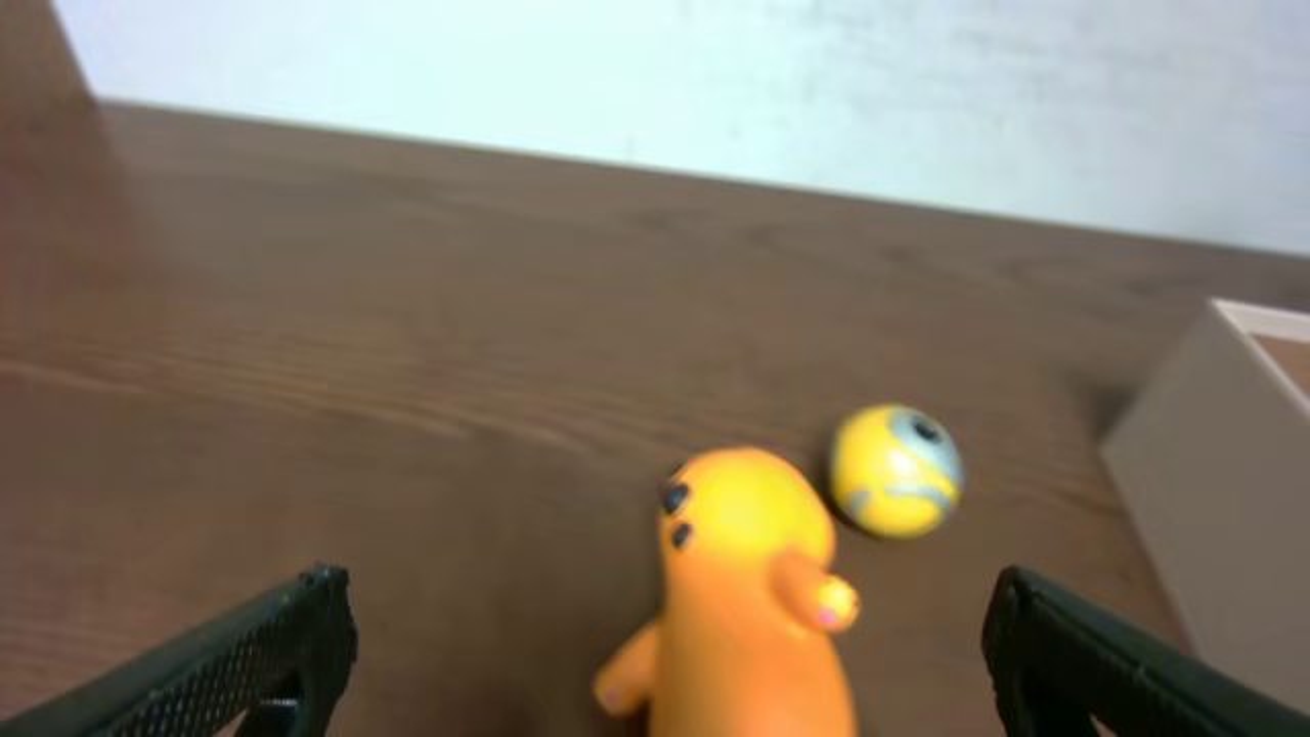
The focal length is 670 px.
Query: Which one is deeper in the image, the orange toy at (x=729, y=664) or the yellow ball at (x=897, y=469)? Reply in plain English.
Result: The yellow ball, by depth.
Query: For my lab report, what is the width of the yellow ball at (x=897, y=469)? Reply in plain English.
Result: I'd estimate 5.4 cm.
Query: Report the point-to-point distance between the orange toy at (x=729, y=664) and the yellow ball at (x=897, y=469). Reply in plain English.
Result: I'd say 12.0 cm.
